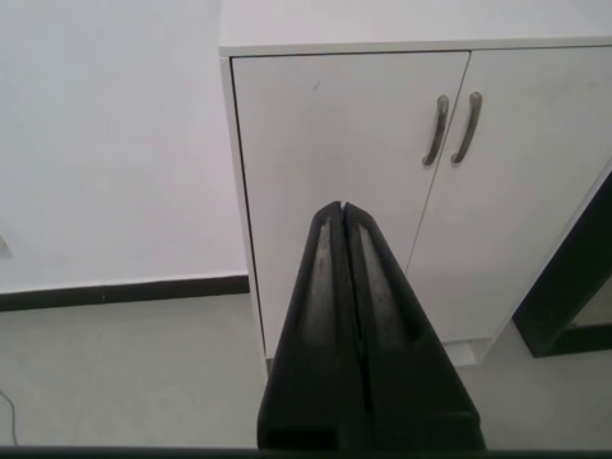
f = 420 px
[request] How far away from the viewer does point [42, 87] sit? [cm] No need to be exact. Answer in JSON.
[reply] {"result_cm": 74}
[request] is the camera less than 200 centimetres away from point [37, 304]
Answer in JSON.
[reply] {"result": true}
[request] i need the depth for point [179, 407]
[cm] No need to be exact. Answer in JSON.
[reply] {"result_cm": 101}
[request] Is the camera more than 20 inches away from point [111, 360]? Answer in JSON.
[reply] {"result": true}
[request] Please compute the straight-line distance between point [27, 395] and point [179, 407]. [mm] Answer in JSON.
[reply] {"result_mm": 374}
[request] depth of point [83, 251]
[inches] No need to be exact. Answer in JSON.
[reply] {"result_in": 41}
